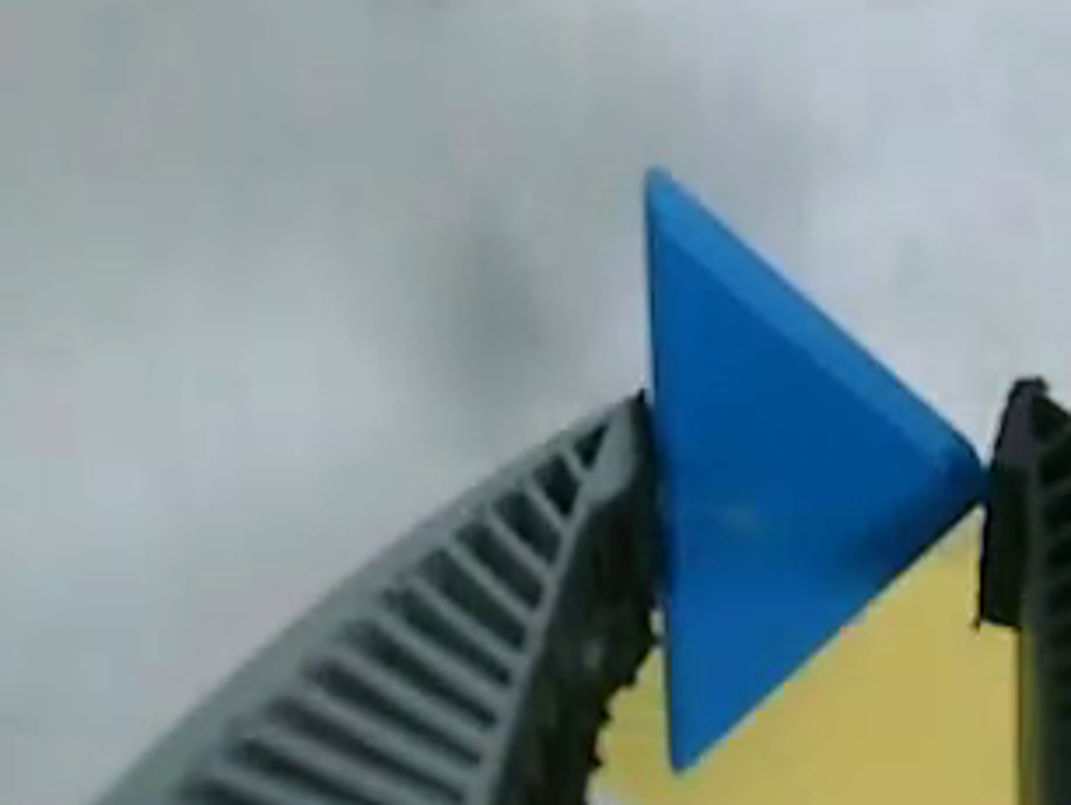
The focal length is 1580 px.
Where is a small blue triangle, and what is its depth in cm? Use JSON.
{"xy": [813, 474], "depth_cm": 11.2}
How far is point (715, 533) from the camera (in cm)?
11.5
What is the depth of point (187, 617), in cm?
15.9
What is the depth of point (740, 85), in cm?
14.0
